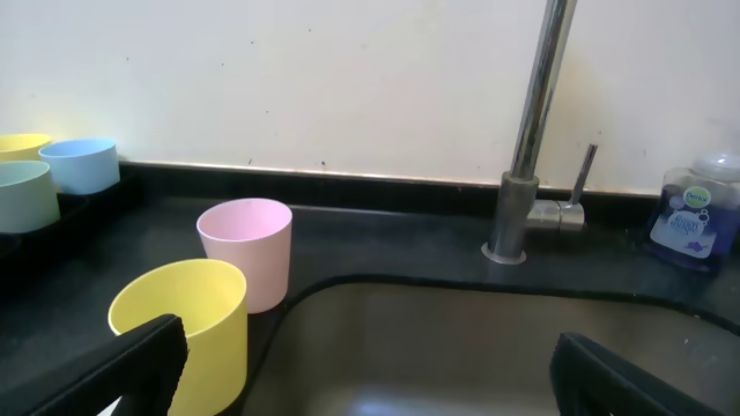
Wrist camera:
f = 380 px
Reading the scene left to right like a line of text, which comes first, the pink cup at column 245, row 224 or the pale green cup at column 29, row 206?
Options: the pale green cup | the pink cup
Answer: the pale green cup
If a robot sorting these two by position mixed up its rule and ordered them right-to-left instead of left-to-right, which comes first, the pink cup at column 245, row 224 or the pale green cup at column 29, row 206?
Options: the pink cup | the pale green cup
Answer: the pink cup
